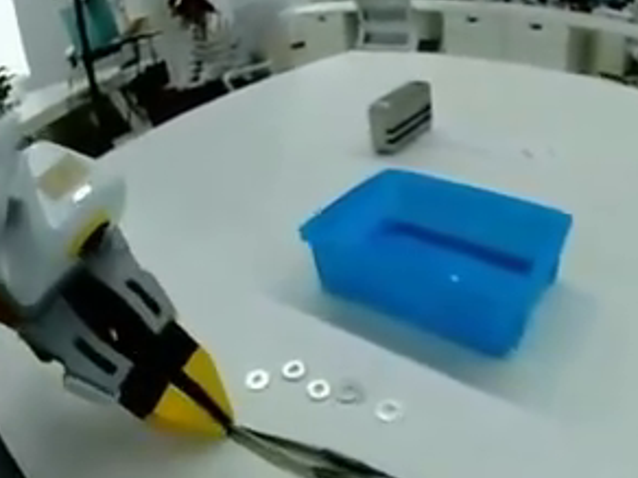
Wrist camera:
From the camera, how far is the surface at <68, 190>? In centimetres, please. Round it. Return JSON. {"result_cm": 19}
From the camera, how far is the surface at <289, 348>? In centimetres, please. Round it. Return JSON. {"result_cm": 31}
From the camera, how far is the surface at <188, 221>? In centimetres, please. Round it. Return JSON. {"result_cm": 49}
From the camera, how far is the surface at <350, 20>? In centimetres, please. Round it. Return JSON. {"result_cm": 306}
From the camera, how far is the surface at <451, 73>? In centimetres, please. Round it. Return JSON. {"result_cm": 91}
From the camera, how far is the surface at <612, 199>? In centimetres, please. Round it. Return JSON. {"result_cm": 42}
